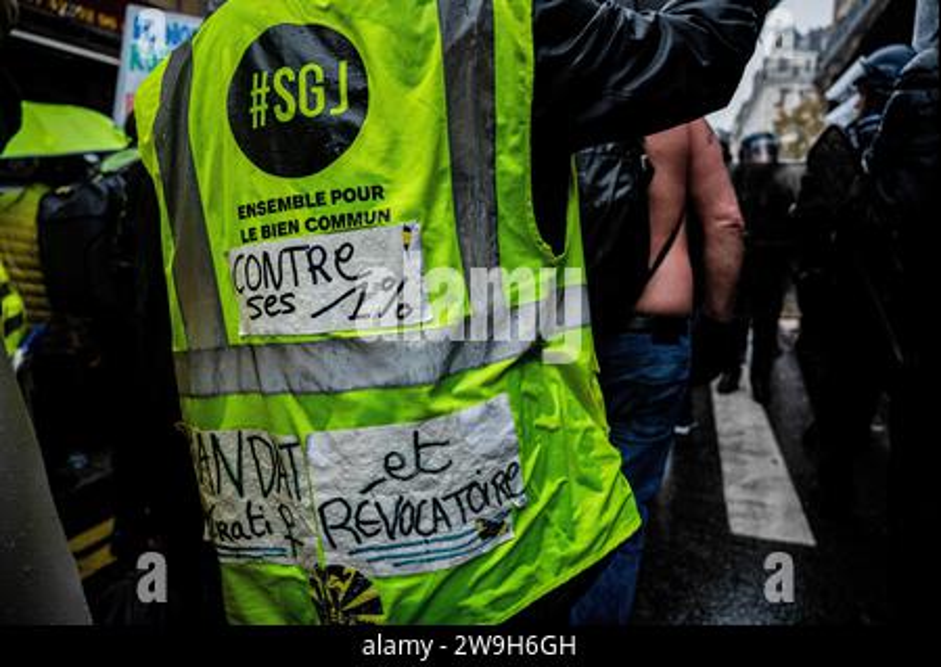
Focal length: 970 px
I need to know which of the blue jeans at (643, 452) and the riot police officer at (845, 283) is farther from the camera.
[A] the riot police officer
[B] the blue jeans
[A] the riot police officer
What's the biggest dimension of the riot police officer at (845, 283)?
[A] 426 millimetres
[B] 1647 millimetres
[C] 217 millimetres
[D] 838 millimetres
[B] 1647 millimetres
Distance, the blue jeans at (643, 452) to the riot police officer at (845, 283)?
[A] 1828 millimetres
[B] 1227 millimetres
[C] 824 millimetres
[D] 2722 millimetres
[B] 1227 millimetres
